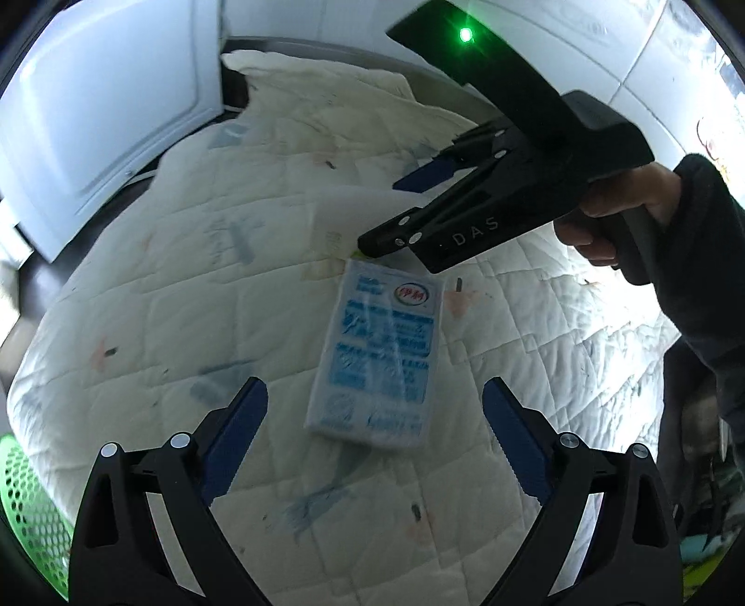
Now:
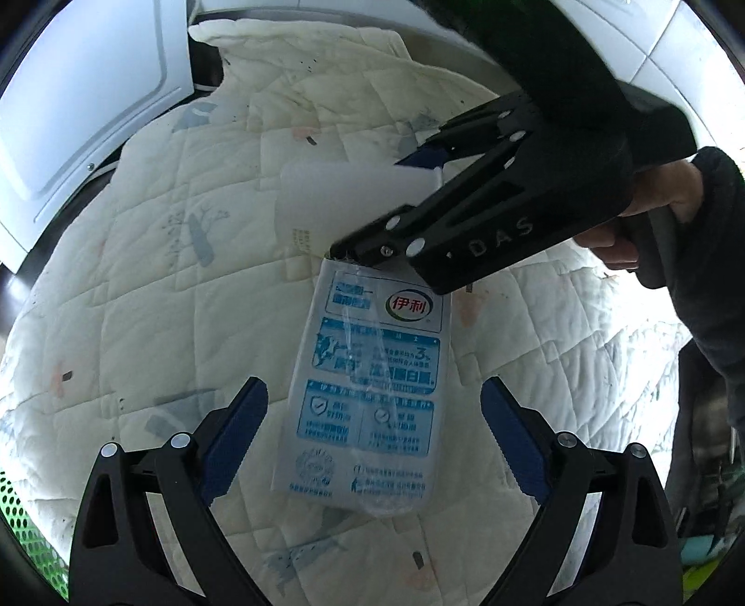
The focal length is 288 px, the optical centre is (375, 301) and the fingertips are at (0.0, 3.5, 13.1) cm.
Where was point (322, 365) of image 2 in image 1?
[348, 332]
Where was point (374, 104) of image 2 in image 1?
[382, 134]
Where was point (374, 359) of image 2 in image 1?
[385, 331]
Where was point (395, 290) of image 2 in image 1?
[401, 283]
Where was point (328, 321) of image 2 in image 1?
[352, 302]
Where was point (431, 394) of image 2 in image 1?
[426, 357]
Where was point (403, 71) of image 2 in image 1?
[408, 109]
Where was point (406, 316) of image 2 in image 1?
[409, 302]
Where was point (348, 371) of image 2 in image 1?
[366, 338]
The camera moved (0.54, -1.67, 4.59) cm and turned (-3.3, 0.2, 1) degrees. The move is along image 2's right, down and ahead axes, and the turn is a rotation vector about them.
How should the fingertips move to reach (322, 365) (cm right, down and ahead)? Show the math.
Match in image 1: (348, 332)
Lens distortion: small
Without the rotation = (348, 332) rotated by (3.3, -0.2, -1) degrees = (348, 316)
Disparity in y = 316 - 365 = -49 px
Pixels from centre = 316 - 301 = 15 px
Depth = (focal length · move down - pixels from centre · move ahead) / disparity = (288 · (-1.67) - 15 · 4.59) / (-49) = (-480.96 - 68.85) / (-49) = -549.81 / (-49) = 11.2 cm
Right of the camera = (x - centre x) · depth / focal length = (322 - 375) · 11.2 / 288 = -2.1 cm
Down from the camera = (y - centre y) · depth / focal length = (365 - 301) · 11.2 / 288 = 2.5 cm
From the fingertips = (right, down, depth) - fingertips = (-2.1, 2.5, 11.2) - (0.0, 3.5, 13.1) = (-2.1, -1.0, -1.9) cm
Between the fingers? maybe
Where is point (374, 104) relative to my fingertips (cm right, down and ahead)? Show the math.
Match in image 1: (382, 134)
Lens distortion: too large to triangulate
Estimated depth ≈ 22.0 cm
Right of the camera ≈ -0.1 cm
Down from the camera ≈ -18.2 cm
From the fingertips = (right, down, depth) - fingertips = (-0.1, -18.2, 22.0) - (0.0, 3.5, 13.1) = (-0.1, -21.7, 8.9) cm
Between the fingers? no
